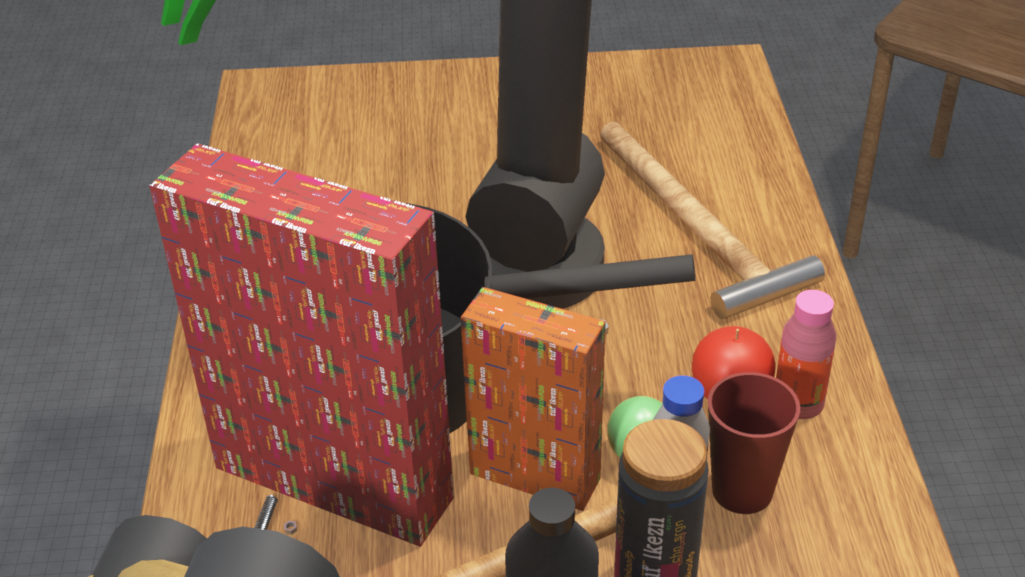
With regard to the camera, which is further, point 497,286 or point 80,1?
point 80,1

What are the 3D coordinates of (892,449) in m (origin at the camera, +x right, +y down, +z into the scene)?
(0.315, 0.134, 1.156)

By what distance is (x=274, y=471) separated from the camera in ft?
3.666

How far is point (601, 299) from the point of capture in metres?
1.306

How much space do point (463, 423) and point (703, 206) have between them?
1.163 feet

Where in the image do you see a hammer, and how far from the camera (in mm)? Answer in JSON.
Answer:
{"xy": [715, 236], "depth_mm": 1339}

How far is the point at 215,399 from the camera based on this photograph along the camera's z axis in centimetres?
109.2

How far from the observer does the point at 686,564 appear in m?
1.006

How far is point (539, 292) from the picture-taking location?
114.6cm

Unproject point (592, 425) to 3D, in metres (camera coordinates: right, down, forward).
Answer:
(0.061, 0.105, 1.068)

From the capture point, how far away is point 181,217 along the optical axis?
97.1 centimetres

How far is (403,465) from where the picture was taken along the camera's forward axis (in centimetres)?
103.1

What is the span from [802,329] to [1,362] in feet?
5.423

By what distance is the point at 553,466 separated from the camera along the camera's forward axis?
1.093 meters

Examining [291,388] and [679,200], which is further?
[679,200]

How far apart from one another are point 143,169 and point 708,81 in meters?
1.528

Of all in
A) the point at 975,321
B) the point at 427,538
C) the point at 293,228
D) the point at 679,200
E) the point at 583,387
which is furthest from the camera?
the point at 975,321

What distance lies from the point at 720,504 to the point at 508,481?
0.560 ft
